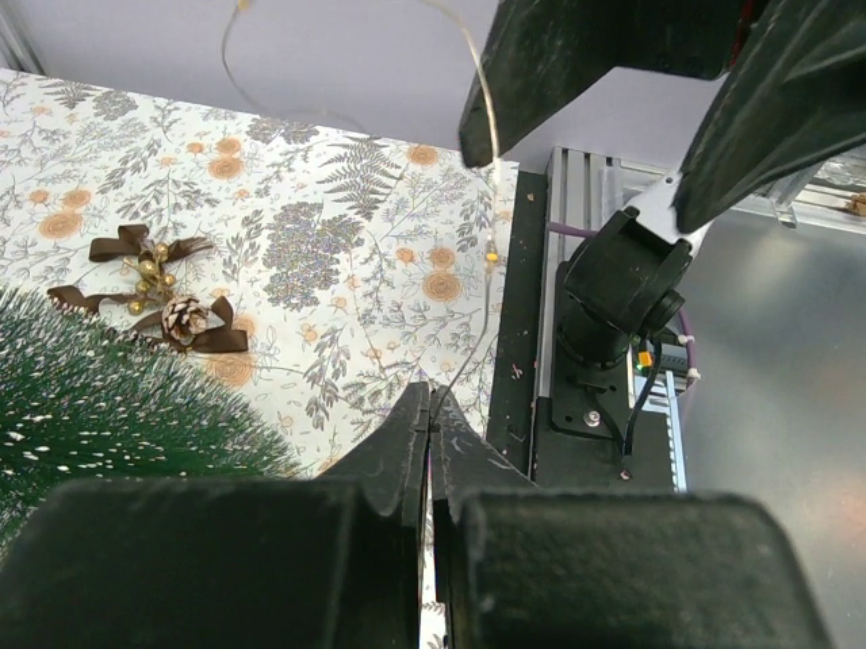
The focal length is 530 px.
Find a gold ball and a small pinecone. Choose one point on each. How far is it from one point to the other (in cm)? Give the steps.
Gold ball: pixel (149, 267), depth ~ 48.4 cm
Small pinecone: pixel (184, 317), depth ~ 45.8 cm
Offset across the image ~ 6.5 cm
Depth offset = 48.4 - 45.8 = 2.6 cm
Total distance = sqrt(offset across the image**2 + depth offset**2) = sqrt(6.5**2 + 2.6**2) = 7.0 cm
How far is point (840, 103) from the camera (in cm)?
12.7
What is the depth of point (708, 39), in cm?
15.9
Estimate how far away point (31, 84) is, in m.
0.680
